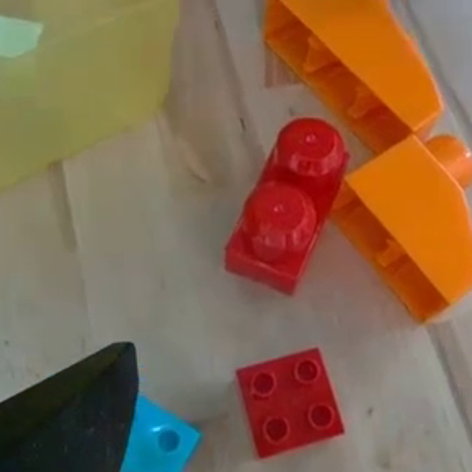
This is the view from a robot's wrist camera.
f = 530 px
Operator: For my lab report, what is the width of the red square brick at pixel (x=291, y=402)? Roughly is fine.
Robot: 3 centimetres
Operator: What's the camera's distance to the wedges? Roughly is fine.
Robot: 21 centimetres
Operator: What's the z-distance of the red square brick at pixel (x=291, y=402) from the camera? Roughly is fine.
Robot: 19 centimetres
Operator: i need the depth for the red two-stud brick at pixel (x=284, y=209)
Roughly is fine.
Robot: 19 centimetres
